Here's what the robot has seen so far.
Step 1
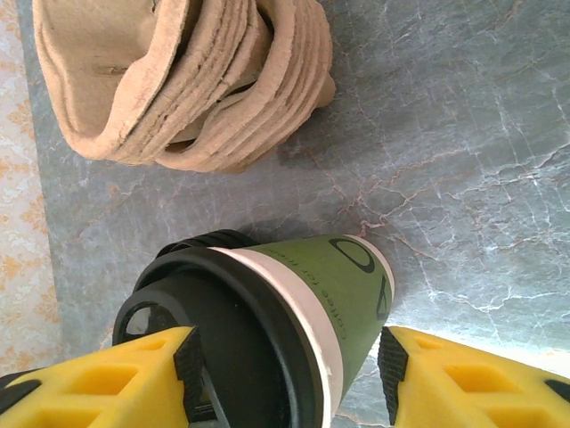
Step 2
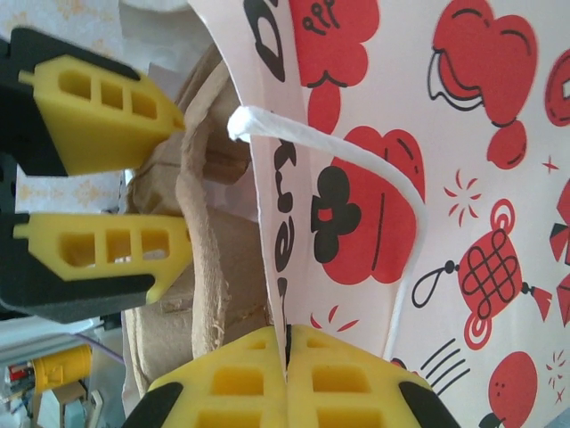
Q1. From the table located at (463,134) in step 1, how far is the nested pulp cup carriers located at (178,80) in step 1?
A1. About 0.138 m.

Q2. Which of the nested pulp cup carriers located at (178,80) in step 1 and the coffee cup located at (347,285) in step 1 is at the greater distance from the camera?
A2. The coffee cup.

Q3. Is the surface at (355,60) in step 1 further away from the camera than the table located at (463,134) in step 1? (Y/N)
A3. Y.

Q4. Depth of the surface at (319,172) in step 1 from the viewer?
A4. About 0.222 m.

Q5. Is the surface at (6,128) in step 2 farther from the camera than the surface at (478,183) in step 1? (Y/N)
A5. N.

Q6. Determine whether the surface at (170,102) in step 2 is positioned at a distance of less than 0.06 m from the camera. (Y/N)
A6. N.

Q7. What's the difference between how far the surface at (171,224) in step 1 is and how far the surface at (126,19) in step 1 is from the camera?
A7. About 0.138 m.

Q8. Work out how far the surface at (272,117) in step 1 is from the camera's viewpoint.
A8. About 0.150 m.

